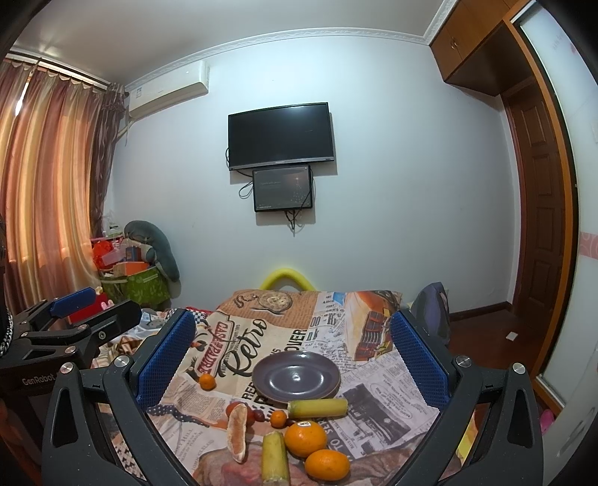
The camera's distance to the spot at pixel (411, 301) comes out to 157 cm.
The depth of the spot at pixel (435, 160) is 139 cm.
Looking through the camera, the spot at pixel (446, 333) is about 124 cm away.
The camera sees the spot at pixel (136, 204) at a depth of 171 cm.
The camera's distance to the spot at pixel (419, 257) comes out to 151 cm.
